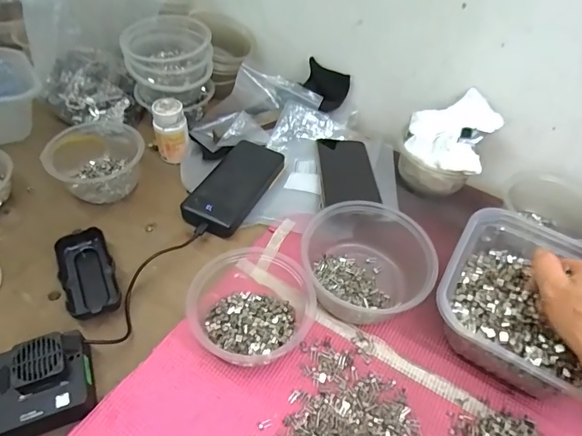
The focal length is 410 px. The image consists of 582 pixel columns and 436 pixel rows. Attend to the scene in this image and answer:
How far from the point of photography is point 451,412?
0.38 metres

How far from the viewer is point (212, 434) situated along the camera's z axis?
357 millimetres

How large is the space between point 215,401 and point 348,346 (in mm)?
138

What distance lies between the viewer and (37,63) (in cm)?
58.3

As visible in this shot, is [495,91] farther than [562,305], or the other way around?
[495,91]

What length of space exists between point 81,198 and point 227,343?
0.29 meters

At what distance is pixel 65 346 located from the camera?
36.9 cm

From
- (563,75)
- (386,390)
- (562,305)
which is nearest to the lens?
(562,305)

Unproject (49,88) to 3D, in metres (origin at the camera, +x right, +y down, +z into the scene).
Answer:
(-0.350, -0.188, 0.598)

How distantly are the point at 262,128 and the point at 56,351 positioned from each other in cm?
38.6

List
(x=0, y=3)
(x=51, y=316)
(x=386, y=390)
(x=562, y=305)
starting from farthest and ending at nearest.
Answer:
(x=0, y=3) → (x=51, y=316) → (x=386, y=390) → (x=562, y=305)

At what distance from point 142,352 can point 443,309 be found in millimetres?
299

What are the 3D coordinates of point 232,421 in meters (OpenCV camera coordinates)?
(-0.052, 0.180, 0.365)

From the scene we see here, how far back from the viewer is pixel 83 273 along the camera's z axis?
0.47m

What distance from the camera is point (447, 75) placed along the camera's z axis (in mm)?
557

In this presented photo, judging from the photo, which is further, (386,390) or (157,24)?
(157,24)

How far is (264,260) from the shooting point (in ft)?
1.57

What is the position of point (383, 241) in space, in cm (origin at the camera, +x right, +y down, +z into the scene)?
(11.2, 2.9, 50.1)

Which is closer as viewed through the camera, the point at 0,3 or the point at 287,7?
the point at 287,7

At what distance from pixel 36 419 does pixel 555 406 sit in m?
0.46

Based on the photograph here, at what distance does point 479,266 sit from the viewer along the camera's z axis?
44.2 cm

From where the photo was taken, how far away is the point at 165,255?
18.67 inches

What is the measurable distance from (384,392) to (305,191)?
0.28 metres
